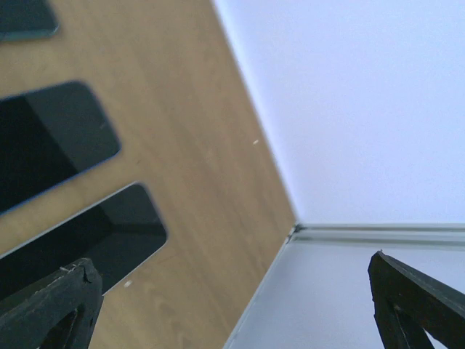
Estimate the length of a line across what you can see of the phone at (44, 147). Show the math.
Real size ~ 6.9 cm
Opposite edges: (18, 96), (62, 181)
Size in the image = sqrt((62 - 18)**2 + (181 - 96)**2) = 96 px
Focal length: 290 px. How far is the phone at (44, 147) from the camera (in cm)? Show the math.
Depth = focal length * real size / size in the image = 290 * 6.9 / 96 = 20.8 cm
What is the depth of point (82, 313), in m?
0.084
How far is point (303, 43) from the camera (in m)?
0.402
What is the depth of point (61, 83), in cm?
23.6
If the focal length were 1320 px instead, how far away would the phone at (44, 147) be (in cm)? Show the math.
Depth = focal length * real size / size in the image = 1320 * 6.9 / 96 = 94.9 cm
